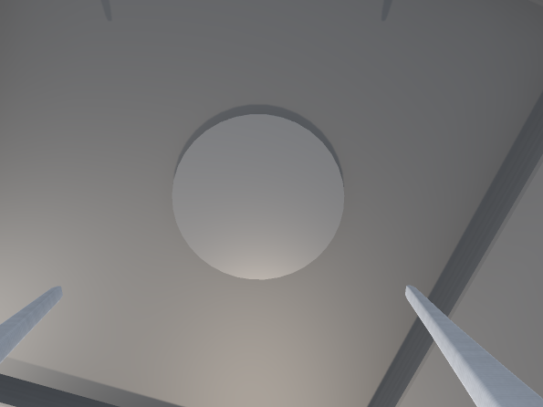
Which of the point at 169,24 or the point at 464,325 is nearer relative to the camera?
the point at 169,24

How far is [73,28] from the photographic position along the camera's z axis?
6.32 inches

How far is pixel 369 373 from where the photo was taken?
21.9 centimetres

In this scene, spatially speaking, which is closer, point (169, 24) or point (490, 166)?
point (169, 24)

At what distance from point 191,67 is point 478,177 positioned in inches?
6.12

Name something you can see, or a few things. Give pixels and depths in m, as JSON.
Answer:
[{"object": "tray", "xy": [190, 61], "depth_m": 0.166}, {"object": "coaster", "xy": [257, 196], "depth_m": 0.181}]

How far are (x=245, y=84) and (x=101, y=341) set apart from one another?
171 mm

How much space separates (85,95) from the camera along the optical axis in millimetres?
169

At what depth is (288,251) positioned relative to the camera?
19.0cm

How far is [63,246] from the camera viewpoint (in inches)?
7.54

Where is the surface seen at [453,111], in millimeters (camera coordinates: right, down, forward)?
(89, -45, 175)

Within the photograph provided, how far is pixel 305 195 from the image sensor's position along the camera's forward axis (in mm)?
181

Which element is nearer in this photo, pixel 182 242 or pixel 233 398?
pixel 182 242

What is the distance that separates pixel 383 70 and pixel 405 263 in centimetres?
10.3

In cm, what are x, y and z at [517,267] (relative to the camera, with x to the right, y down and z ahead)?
(14.0, 3.7, 20.3)

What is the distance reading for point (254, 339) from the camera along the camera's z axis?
0.691 feet

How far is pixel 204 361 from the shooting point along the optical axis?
215mm

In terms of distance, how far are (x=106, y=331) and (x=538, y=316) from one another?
0.257 m
